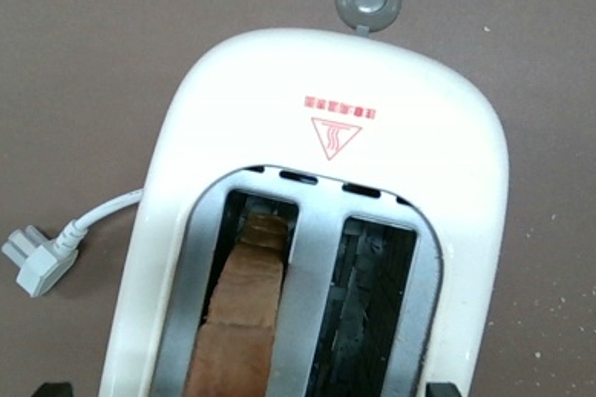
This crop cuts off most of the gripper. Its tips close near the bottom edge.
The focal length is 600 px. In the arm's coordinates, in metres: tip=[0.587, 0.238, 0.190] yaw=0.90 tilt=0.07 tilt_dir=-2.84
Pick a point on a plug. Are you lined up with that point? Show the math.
Plug: pixel (40, 256)
Going straight down, the gripper lands at: (251, 395)
Gap right in the picture: about -0.144 m
Gap up in the picture: about 0.006 m
Picture right, in the arm's axes = (cos(yaw), sin(yaw)) = (cos(0.90), sin(0.90)) = (0.622, 0.783)
Picture up, in the arm's axes = (-sin(yaw), cos(yaw)) = (-0.783, 0.622)
Move = gap right * picture right + gap up * picture up = -0.144 * (0.622, 0.783) + 0.006 * (-0.783, 0.622) = (-0.094, -0.109) m
New position = tip + move = (0.587, 0.238) + (-0.094, -0.109) = (0.493, 0.129) m
Distance to move = sqrt((-0.094)^2 + (-0.109)^2) = 0.144 m
Lined up (within 0.02 m)? 0.144 >= 0.02, so no
